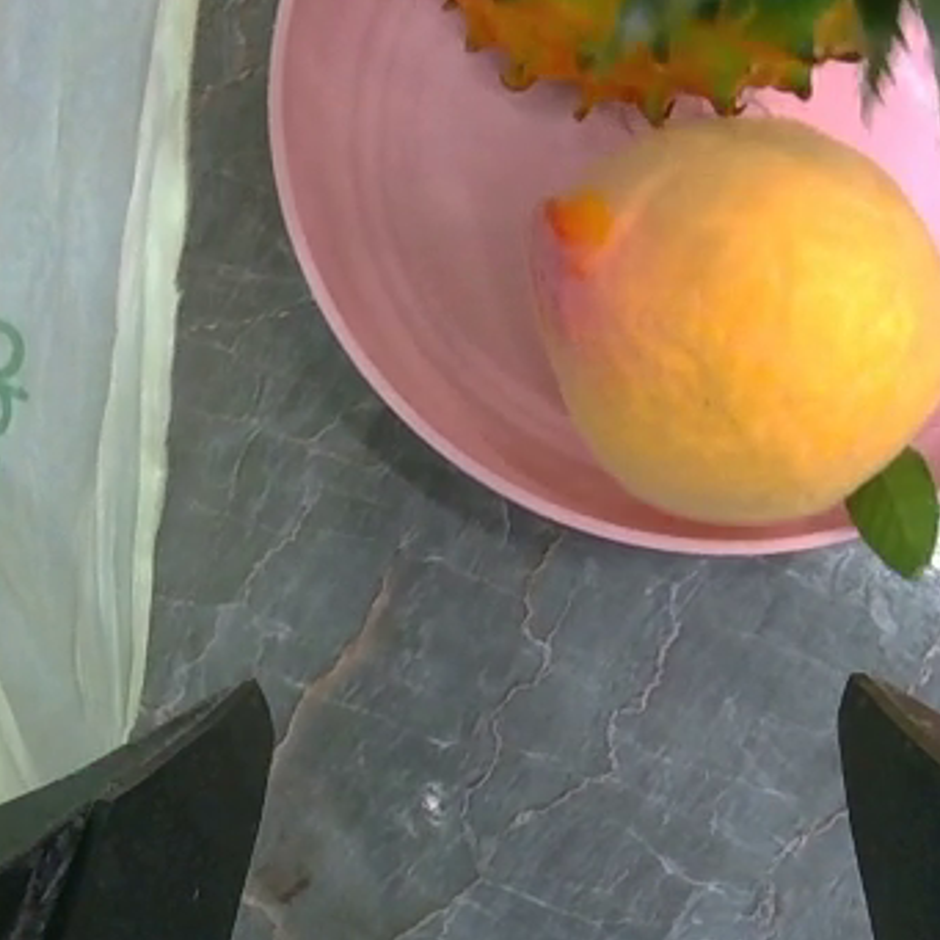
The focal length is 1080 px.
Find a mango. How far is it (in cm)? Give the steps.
Pixel: (742, 282)
Opposite edges: (683, 122), (814, 514)
Size in the image = √((814 - 683)² + (514 - 122)²) = 413 px
True size ≈ 7.3 cm
Distance from the camera = focal length × true size / size in the image = 1080 × 7.3 / 413 = 19.1 cm
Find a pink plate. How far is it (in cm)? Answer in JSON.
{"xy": [412, 164], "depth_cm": 25.5}
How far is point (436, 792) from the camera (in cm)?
25.7
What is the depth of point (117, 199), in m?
0.17
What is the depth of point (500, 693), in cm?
25.8
